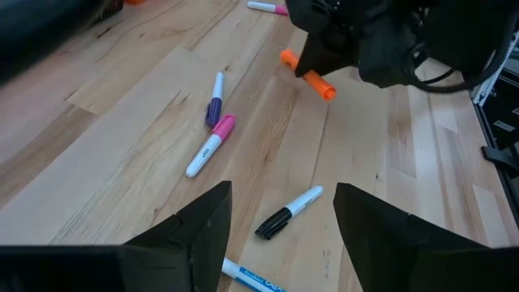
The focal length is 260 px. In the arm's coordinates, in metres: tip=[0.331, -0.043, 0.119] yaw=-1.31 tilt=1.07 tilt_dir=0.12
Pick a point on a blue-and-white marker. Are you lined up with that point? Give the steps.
Blue-and-white marker: pixel (237, 272)
Spot straight below the gripper: (235, 273)
Gap right in the picture ≈ 0.001 m
Gap up in the picture ≈ 0.001 m
Picture right, in the arm's axes = (cos(yaw), sin(yaw)) = (cos(-1.31), sin(-1.31)) = (0.258, -0.966)
Picture up, in the arm's axes = (-sin(yaw), cos(yaw)) = (0.966, 0.258)
Move = gap right * picture right + gap up * picture up = 0.001 * (0.258, -0.966) + 0.001 * (0.966, 0.258) = (0.001, -0.001) m
Target = tip + move = (0.331, -0.043) + (0.001, -0.001) = (0.332, -0.044) m
Length of the move = sqrt(0.001^2 + (-0.001)^2) = 0.001 m
Lined up (within 0.02 m)? 0.001 < 0.02, so yes
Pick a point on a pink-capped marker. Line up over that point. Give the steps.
Pink-capped marker: pixel (224, 126)
Spot straight below the gripper: (235, 273)
Gap right in the picture ≈ -0.023 m
Gap up in the picture ≈ 0.139 m
Picture right, in the arm's axes = (cos(yaw), sin(yaw)) = (cos(-1.31), sin(-1.31)) = (0.258, -0.966)
Picture up, in the arm's axes = (-sin(yaw), cos(yaw)) = (0.966, 0.258)
Move = gap right * picture right + gap up * picture up = -0.023 * (0.258, -0.966) + 0.139 * (0.966, 0.258) = (0.128, 0.058) m
Target = tip + move = (0.331, -0.043) + (0.128, 0.058) = (0.459, 0.015) m
Length of the move = sqrt(0.128^2 + 0.058^2) = 0.141 m
Lined up before the move (within 0.02 m)? 0.141 >= 0.02, so no
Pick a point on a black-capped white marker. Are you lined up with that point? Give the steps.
Black-capped white marker: pixel (276, 222)
Spot straight below the gripper: (235, 273)
Gap right in the picture ≈ 0.033 m
Gap up in the picture ≈ 0.044 m
Picture right, in the arm's axes = (cos(yaw), sin(yaw)) = (cos(-1.31), sin(-1.31)) = (0.258, -0.966)
Picture up, in the arm's axes = (-sin(yaw), cos(yaw)) = (0.966, 0.258)
Move = gap right * picture right + gap up * picture up = 0.033 * (0.258, -0.966) + 0.044 * (0.966, 0.258) = (0.051, -0.021) m
Target = tip + move = (0.331, -0.043) + (0.051, -0.021) = (0.382, -0.064) m
Length of the move = sqrt(0.051^2 + (-0.021)^2) = 0.055 m
Lined up (within 0.02 m)? 0.055 >= 0.02, so no
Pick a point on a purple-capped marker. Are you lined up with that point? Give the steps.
Purple-capped marker: pixel (215, 105)
Spot straight below the gripper: (235, 273)
Gap right in the picture ≈ -0.036 m
Gap up in the picture ≈ 0.168 m
Picture right, in the arm's axes = (cos(yaw), sin(yaw)) = (cos(-1.31), sin(-1.31)) = (0.258, -0.966)
Picture up, in the arm's axes = (-sin(yaw), cos(yaw)) = (0.966, 0.258)
Move = gap right * picture right + gap up * picture up = -0.036 * (0.258, -0.966) + 0.168 * (0.966, 0.258) = (0.153, 0.078) m
Target = tip + move = (0.331, -0.043) + (0.153, 0.078) = (0.484, 0.035) m
Length of the move = sqrt(0.153^2 + 0.078^2) = 0.172 m
Lined up (within 0.02 m)? 0.172 >= 0.02, so no
